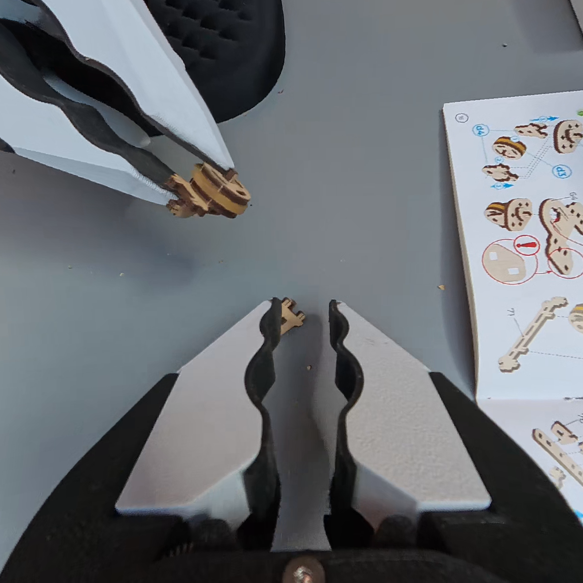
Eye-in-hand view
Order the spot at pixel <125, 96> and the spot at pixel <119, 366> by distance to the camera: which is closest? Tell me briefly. The spot at pixel <119, 366>, I think.
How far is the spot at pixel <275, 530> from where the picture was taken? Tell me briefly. The depth is 138 millimeters.
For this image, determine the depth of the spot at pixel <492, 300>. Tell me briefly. About 145 millimeters from the camera.
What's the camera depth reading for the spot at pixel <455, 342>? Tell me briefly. It's 153 millimeters away.
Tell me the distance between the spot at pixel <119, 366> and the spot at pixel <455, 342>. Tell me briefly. roughly 159 millimeters
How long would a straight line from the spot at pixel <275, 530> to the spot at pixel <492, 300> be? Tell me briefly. About 132 millimeters, straight-line.
